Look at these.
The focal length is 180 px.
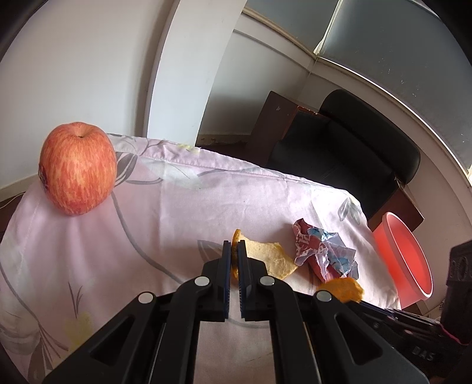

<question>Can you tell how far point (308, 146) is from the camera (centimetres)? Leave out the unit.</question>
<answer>90.5</answer>
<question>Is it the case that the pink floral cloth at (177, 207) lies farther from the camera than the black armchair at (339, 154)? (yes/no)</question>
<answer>no</answer>
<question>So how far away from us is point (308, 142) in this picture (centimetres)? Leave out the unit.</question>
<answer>96.7</answer>
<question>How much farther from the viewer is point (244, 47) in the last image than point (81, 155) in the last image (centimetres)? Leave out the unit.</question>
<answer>71.6</answer>
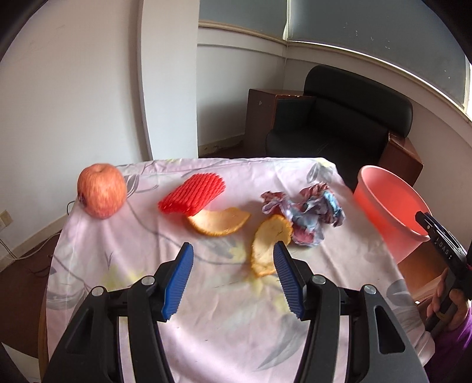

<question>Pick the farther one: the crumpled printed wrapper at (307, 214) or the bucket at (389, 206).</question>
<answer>bucket</answer>
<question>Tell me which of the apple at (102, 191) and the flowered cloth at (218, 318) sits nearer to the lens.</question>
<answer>flowered cloth</answer>
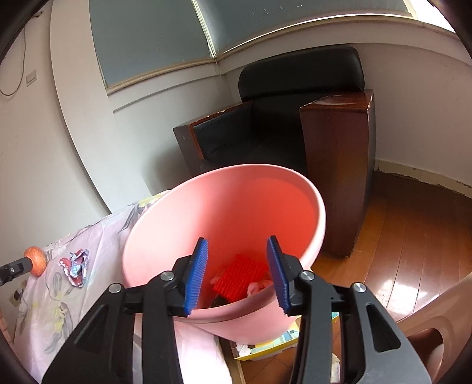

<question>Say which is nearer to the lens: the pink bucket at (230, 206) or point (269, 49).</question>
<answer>pink bucket at (230, 206)</answer>
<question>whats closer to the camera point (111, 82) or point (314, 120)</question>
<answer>point (314, 120)</answer>
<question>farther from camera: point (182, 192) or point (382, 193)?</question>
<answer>point (382, 193)</answer>
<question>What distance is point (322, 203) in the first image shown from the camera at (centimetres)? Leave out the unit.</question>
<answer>26.5</answer>
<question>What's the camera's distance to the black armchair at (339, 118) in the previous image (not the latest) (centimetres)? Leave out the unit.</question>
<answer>93.1</answer>
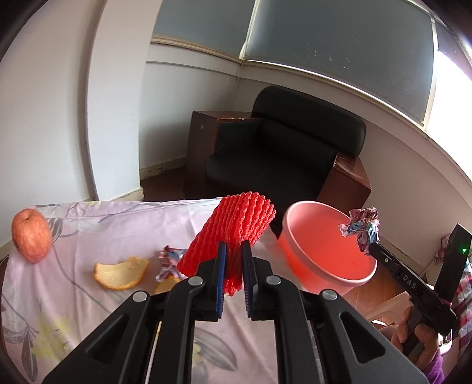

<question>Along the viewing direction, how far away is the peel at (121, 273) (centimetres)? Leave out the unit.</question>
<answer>19.4</answer>
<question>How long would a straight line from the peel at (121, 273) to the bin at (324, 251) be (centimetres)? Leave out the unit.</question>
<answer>43.7</answer>
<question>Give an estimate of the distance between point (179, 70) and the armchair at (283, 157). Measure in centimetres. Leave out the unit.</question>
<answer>91.5</answer>
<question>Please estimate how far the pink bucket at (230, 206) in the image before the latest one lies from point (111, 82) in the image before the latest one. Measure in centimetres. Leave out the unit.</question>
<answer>123.1</answer>
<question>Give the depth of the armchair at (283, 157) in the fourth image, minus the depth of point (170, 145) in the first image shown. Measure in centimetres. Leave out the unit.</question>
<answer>89.7</answer>
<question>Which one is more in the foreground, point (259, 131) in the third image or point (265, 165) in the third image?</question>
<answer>point (265, 165) in the third image</answer>
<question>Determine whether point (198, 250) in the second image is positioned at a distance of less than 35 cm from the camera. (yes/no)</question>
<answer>yes</answer>
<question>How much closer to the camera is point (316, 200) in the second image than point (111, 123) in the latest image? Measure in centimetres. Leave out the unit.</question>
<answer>41.4</answer>
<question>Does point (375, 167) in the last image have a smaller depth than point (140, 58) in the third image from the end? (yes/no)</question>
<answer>no</answer>
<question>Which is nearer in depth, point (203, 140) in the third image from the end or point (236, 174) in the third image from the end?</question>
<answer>point (236, 174) in the third image from the end</answer>
